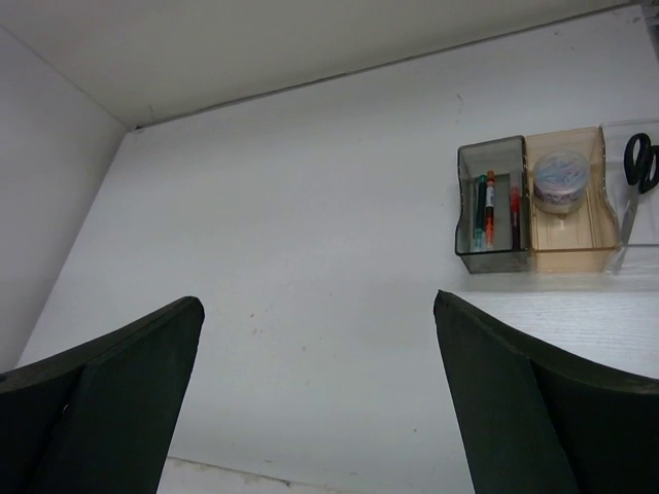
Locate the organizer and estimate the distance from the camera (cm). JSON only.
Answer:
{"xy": [493, 262], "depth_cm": 48.2}

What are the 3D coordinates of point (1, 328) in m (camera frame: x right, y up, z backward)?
(-0.654, -0.156, -0.798)

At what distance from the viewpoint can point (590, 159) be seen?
1.537 ft

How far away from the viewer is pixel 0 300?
0.80m

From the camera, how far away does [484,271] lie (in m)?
0.50

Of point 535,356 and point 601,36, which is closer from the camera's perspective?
point 535,356

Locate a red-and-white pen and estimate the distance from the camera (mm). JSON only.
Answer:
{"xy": [491, 204], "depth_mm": 537}

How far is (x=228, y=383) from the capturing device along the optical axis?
1.895 feet

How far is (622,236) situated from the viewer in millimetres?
462

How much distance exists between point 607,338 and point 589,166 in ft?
0.62

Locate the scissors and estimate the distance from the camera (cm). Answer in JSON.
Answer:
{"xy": [640, 166], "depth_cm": 44.9}

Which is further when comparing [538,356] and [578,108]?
[578,108]

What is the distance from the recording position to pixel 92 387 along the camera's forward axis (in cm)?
8.2

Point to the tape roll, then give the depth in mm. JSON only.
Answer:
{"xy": [558, 180], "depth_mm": 469}

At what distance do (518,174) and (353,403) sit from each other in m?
0.36

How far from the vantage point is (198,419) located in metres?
0.57

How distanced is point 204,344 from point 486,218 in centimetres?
44.5

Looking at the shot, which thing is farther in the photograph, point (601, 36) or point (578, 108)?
point (601, 36)

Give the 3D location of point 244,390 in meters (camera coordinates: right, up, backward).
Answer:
(-0.120, -0.195, -0.562)

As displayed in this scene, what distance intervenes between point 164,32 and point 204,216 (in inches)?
15.02

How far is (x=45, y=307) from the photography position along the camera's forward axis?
32.71 inches
